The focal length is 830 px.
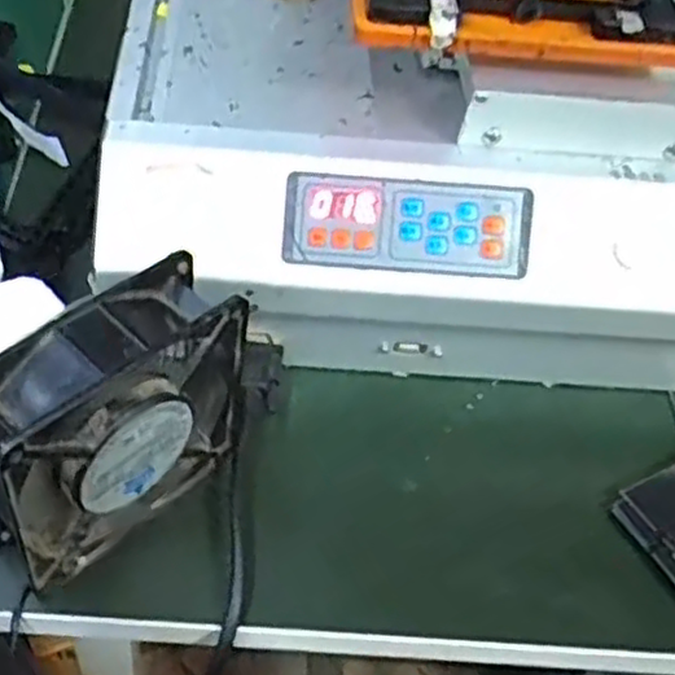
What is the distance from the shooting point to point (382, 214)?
0.400 m

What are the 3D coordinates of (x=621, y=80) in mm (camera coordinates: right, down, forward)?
(130, -118, 413)

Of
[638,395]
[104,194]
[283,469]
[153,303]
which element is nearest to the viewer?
[153,303]

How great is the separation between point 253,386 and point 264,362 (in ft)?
0.058

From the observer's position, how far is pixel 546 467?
1.482 feet

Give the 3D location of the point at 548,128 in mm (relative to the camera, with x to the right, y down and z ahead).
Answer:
(98, -98, 414)

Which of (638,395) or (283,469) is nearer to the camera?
(283,469)

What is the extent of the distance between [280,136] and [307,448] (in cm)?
15.7

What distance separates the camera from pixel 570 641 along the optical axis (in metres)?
0.385

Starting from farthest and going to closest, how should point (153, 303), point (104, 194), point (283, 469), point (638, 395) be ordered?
point (638, 395)
point (283, 469)
point (104, 194)
point (153, 303)

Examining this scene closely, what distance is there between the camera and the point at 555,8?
1.285 feet

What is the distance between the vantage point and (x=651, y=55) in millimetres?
404

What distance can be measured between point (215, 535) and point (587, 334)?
0.215 metres

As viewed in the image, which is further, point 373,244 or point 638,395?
point 638,395

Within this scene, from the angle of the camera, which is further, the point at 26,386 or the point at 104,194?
the point at 104,194

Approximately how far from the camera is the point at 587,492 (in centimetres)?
44.7

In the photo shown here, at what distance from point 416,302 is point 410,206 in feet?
0.165

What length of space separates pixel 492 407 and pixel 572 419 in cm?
4.3

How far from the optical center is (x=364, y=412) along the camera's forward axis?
1.477ft

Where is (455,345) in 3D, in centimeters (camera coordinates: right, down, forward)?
(6.1, 0.5, 45.4)

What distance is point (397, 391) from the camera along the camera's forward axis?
464 millimetres

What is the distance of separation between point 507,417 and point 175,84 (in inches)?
9.74

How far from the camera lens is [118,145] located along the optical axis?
381 millimetres
